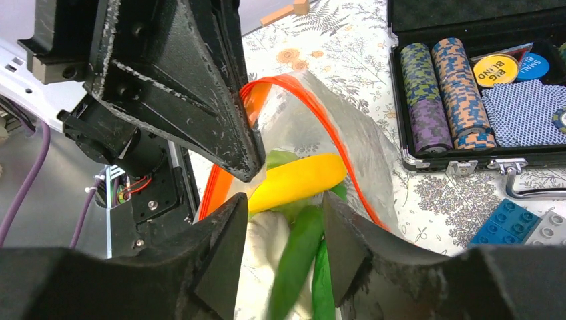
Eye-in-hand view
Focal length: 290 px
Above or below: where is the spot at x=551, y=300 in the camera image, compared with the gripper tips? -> below
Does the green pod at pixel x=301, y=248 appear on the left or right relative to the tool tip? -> right
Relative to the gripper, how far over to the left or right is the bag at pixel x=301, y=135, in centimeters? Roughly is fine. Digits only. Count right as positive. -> 2
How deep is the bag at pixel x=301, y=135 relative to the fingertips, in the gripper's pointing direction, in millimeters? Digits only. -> 225
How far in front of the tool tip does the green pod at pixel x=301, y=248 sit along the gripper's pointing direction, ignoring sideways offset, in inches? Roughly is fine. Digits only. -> 1
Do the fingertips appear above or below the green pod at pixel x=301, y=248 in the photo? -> above
